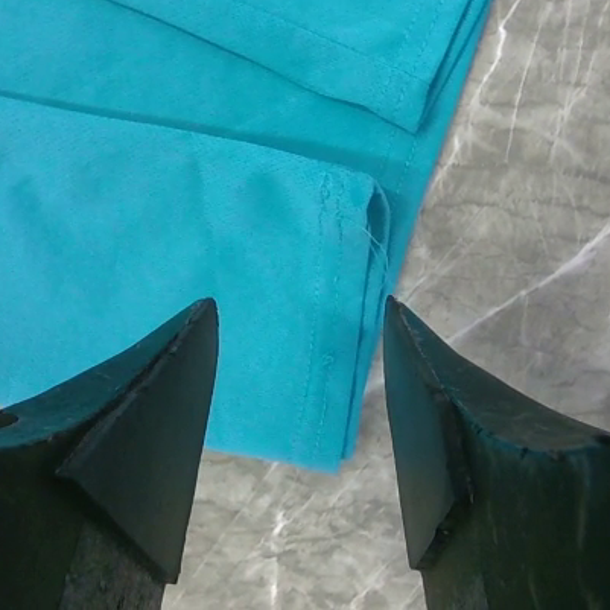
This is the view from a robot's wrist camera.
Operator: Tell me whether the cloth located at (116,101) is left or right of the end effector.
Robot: Left
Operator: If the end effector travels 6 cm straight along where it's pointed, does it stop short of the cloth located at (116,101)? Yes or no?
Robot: Yes
